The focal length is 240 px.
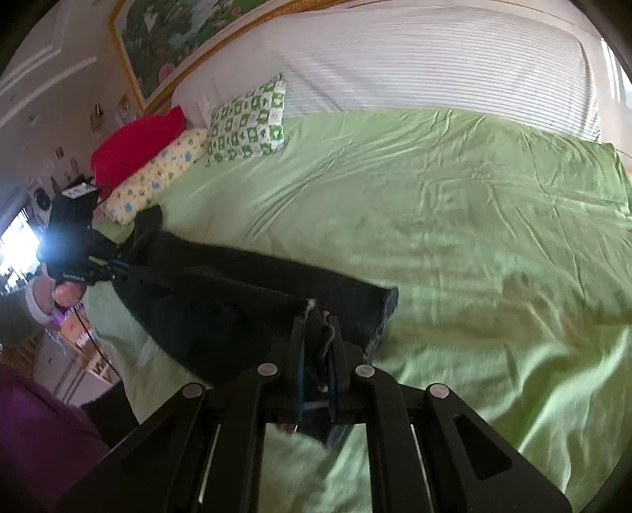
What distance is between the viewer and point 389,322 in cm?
16.9

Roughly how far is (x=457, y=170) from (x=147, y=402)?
0.475m

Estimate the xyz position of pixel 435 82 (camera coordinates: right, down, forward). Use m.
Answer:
(0.252, -0.368, 0.356)

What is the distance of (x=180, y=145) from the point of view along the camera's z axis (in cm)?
72.4

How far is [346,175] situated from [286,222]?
13.0 cm

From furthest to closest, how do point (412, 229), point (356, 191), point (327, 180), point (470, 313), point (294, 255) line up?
1. point (327, 180)
2. point (356, 191)
3. point (294, 255)
4. point (412, 229)
5. point (470, 313)

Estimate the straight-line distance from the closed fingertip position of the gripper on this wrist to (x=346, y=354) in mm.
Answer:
42

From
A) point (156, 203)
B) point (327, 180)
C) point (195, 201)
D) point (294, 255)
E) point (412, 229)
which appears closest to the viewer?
point (412, 229)

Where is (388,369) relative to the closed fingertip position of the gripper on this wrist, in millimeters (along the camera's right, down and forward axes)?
(46, 33, 10)

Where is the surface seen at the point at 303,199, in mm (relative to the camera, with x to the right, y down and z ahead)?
(-17, -94, 369)

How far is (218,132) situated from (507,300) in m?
0.797

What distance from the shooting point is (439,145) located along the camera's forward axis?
341mm

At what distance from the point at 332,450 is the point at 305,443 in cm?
1.8

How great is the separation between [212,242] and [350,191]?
0.242m

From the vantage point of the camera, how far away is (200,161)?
2.554 feet

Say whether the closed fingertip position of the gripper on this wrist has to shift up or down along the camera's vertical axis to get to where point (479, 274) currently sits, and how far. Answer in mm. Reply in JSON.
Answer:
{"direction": "up", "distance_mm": 24}

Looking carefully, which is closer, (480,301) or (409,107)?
(480,301)

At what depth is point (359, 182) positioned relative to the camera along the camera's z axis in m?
0.345

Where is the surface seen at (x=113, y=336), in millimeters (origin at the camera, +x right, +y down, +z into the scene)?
(-344, 131, 293)

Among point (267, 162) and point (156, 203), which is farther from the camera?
point (156, 203)

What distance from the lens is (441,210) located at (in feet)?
0.781

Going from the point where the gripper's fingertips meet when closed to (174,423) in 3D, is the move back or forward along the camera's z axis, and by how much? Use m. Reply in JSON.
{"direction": "back", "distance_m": 0.077}

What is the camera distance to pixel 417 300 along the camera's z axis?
0.174 meters

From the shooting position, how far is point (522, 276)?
14.6 cm

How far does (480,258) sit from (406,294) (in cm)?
7.9

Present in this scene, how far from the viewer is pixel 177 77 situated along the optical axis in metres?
0.846

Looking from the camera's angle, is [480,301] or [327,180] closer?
[480,301]
